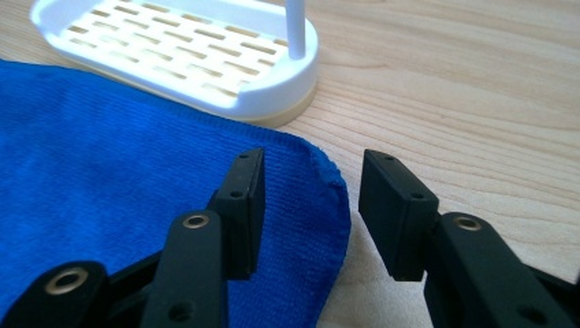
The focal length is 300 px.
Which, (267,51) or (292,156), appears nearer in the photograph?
(292,156)

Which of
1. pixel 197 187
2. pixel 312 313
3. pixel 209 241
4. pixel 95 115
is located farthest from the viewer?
pixel 95 115

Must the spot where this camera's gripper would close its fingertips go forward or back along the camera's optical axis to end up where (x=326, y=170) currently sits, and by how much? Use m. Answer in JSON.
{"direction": "back", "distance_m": 0.019}

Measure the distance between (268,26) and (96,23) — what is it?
0.106 metres

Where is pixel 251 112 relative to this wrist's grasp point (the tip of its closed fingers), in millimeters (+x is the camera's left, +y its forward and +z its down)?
(26, 17, -29)

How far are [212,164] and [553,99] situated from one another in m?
0.166

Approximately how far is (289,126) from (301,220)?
0.052 m

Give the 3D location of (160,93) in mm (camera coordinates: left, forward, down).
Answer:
(63, 146, -35)

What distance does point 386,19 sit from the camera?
0.606ft

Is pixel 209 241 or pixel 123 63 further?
pixel 123 63

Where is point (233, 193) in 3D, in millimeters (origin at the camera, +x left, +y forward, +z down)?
(14, 73, 7)

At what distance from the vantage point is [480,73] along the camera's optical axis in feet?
0.513

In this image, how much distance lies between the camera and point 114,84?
15.4 centimetres

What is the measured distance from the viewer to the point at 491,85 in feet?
0.496

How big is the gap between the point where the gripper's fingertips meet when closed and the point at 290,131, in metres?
0.037

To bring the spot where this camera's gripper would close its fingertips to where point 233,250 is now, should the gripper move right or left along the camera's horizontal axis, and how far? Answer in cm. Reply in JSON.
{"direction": "left", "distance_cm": 2.3}

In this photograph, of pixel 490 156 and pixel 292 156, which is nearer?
pixel 292 156

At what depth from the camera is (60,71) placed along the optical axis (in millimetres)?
162

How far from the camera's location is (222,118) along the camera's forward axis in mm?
135

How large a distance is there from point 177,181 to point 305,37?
0.266ft

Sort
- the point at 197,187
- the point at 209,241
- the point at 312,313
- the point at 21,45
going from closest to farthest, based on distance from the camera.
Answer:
the point at 209,241 < the point at 312,313 < the point at 197,187 < the point at 21,45

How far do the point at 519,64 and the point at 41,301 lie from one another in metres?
0.211

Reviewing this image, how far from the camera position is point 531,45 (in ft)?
0.543

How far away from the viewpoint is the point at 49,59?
0.180m

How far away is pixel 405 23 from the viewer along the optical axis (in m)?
0.181

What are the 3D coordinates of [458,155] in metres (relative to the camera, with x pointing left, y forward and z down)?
(-0.075, 0.130, -0.004)

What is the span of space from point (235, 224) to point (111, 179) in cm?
8.7
